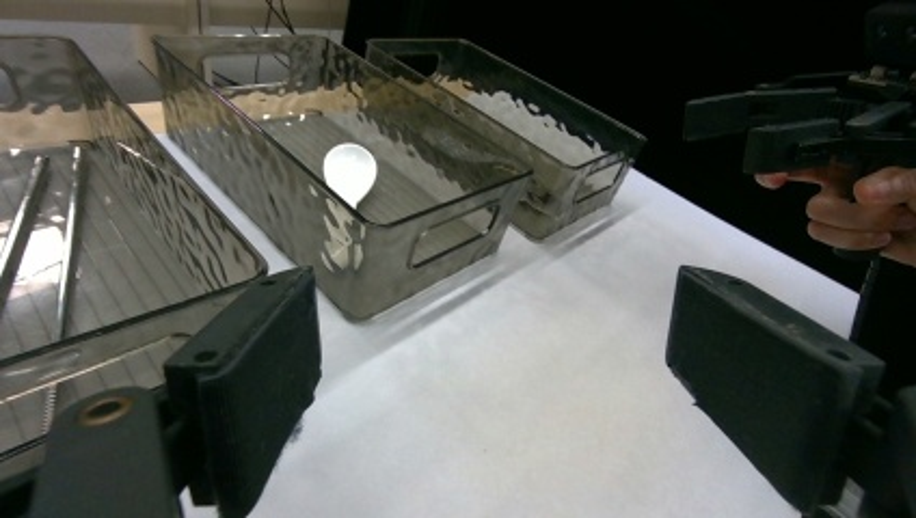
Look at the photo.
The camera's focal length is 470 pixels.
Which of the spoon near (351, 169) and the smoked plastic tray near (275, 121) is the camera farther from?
smoked plastic tray
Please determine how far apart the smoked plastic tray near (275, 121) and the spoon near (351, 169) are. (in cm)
12.4
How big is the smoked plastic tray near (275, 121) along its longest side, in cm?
27.2
